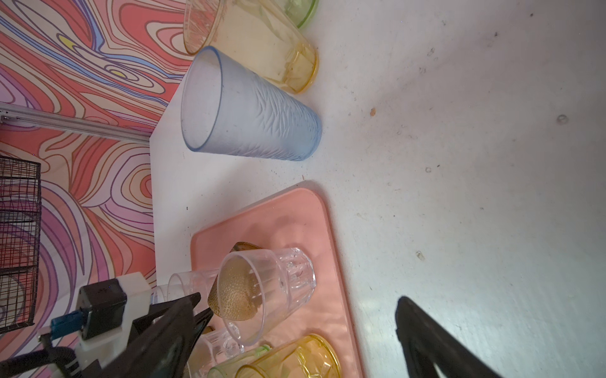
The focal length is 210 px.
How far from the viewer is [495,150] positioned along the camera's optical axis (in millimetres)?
155

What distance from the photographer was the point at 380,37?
0.22m

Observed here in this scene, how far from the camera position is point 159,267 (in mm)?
675

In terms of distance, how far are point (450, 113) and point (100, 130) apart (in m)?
1.00

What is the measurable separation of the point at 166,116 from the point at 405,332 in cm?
80.0

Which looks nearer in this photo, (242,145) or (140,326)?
(242,145)

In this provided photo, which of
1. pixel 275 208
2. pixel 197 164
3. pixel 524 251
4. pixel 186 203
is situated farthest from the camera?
pixel 186 203

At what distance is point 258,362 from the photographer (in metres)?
0.20

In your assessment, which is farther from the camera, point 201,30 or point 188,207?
point 188,207

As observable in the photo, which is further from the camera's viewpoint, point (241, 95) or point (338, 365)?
point (338, 365)

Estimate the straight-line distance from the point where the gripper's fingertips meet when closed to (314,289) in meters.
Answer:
0.18

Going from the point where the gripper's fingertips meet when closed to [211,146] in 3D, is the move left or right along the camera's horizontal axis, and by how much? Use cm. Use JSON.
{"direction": "left", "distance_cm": 6.5}

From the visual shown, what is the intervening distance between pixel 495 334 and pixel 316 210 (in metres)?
0.17

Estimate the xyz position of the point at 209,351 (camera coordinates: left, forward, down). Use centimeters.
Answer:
(12.2, 31.9, 23.0)

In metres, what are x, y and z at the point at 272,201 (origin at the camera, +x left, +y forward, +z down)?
(0.027, 0.311, 0.017)

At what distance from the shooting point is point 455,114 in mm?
172

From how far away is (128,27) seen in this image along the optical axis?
49.4cm

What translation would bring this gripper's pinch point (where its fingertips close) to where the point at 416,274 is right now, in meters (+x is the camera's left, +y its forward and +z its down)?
(-0.112, 0.093, 0.021)

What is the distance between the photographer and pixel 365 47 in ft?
0.75

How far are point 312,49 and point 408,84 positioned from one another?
0.423ft

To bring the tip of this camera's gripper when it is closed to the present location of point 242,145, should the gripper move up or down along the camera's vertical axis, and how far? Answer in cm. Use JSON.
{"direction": "up", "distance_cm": 8.7}

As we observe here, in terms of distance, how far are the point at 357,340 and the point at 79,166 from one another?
0.93 meters

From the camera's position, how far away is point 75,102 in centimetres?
65.2

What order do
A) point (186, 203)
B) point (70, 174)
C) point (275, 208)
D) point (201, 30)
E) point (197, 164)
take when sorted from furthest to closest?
point (70, 174), point (186, 203), point (197, 164), point (275, 208), point (201, 30)

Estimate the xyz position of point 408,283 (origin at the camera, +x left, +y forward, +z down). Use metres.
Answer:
(-0.106, 0.191, 0.081)

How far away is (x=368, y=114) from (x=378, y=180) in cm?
6.7

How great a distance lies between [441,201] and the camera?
0.18m
